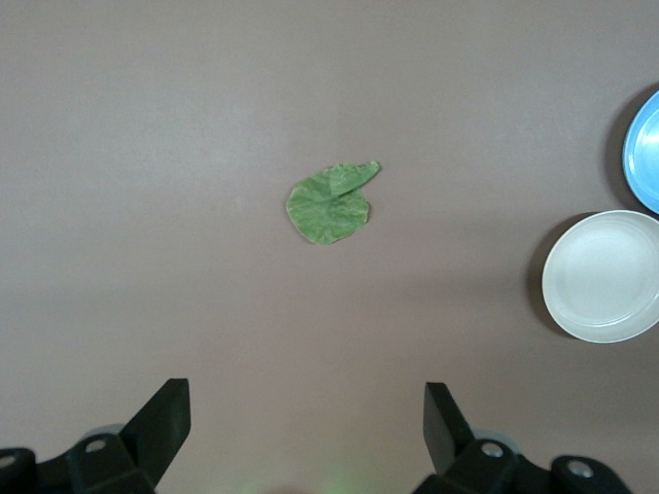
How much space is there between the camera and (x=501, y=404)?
2.092 ft

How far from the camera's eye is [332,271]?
0.61 m

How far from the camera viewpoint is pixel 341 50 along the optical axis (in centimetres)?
55.2

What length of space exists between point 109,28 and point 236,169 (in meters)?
0.26

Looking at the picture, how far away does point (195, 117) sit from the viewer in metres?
0.57

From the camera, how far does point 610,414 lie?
2.082 ft

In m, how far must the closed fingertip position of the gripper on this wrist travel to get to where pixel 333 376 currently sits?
0.49

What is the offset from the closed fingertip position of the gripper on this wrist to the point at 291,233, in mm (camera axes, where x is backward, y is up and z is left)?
(-436, 90, 51)

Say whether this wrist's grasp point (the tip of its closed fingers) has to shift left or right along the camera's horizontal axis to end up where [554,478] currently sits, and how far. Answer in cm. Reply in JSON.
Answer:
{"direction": "right", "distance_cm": 6.4}

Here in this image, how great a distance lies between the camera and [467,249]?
0.59 meters

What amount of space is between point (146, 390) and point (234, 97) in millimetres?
487

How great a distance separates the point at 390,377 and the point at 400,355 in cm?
3.9

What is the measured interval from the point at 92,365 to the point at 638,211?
87.8 centimetres

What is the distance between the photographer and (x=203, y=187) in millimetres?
591

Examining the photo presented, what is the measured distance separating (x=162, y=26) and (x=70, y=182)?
0.873 feet

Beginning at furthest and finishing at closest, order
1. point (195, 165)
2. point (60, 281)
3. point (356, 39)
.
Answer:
point (60, 281)
point (195, 165)
point (356, 39)

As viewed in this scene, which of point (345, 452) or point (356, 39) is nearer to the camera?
point (356, 39)

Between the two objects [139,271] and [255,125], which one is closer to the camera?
[255,125]

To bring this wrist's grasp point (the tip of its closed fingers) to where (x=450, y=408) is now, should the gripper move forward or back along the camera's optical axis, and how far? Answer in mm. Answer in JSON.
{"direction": "back", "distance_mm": 36}

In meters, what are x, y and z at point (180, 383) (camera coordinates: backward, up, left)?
(-0.146, -0.049, 0.056)

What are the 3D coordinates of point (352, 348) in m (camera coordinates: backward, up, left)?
(-0.629, -0.153, -0.031)

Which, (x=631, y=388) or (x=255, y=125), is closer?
(x=255, y=125)

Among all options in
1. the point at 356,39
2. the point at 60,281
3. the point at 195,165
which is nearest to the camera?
the point at 356,39

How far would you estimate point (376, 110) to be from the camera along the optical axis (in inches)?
22.25

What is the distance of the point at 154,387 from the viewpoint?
65.2 cm

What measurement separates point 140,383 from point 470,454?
2.202 ft

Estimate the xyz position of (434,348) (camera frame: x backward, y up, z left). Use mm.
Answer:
(-624, -152, -159)
